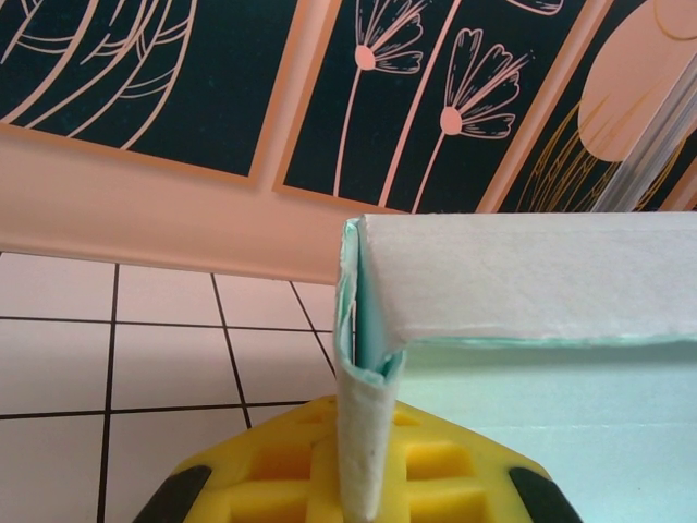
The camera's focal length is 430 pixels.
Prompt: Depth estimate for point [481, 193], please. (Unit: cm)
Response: 64.6 cm

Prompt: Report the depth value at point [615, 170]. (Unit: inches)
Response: 28.8 in

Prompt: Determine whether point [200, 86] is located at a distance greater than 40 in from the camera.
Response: no

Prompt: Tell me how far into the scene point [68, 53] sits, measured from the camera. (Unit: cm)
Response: 38.0 cm

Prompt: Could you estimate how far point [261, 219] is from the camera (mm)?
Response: 534 mm

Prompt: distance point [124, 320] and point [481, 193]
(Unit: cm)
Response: 50.5 cm

